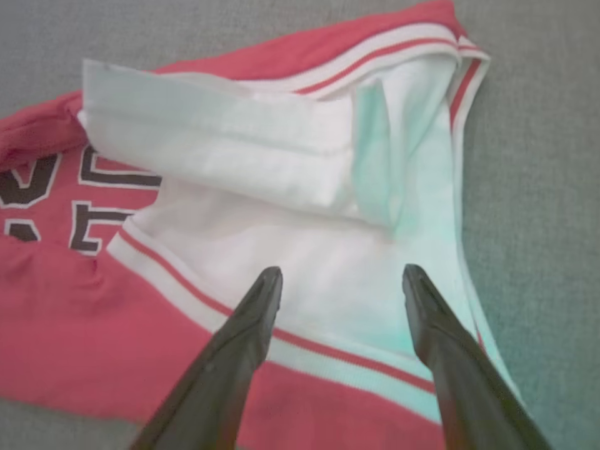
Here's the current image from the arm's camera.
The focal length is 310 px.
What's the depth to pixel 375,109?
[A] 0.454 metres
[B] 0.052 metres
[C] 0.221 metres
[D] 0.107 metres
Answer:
[D] 0.107 metres
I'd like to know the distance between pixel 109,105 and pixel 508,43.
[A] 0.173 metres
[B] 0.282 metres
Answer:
[A] 0.173 metres
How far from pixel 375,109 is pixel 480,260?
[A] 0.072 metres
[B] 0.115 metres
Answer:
[A] 0.072 metres
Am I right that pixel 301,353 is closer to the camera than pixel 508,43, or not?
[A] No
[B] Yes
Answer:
[B] Yes
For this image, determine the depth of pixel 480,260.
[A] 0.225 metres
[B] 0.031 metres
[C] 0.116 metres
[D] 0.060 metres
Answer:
[C] 0.116 metres
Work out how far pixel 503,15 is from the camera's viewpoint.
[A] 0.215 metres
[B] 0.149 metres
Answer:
[B] 0.149 metres
